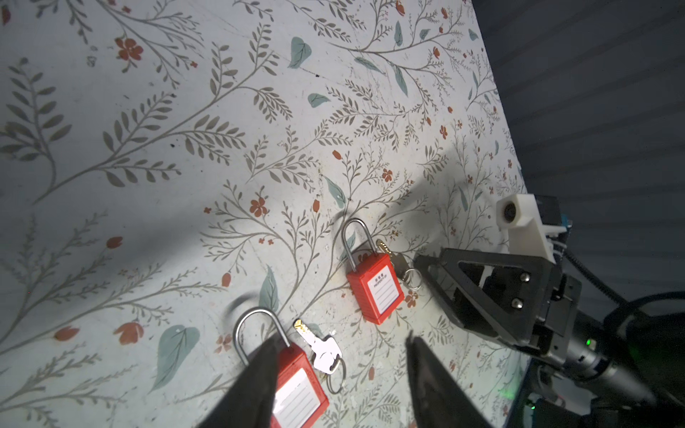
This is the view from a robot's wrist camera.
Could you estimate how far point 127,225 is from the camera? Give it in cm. 13.5 centimeters
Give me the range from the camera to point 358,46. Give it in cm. 25.0 centimeters
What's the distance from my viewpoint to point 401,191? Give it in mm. 265 millimeters
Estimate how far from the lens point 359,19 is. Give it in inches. 10.0 inches
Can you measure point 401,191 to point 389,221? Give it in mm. 36 millimeters
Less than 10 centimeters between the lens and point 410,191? No
